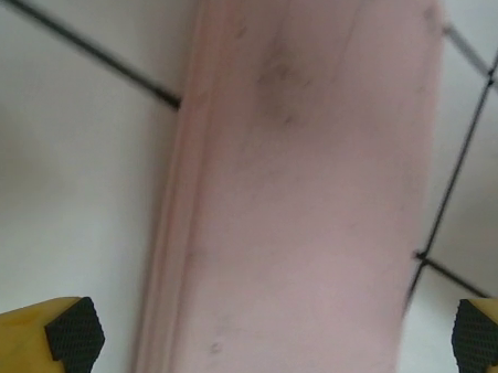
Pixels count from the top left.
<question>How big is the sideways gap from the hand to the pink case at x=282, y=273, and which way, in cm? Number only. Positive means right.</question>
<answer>0.2</answer>
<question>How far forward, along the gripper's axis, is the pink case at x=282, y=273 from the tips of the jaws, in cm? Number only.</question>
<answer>2.9</answer>
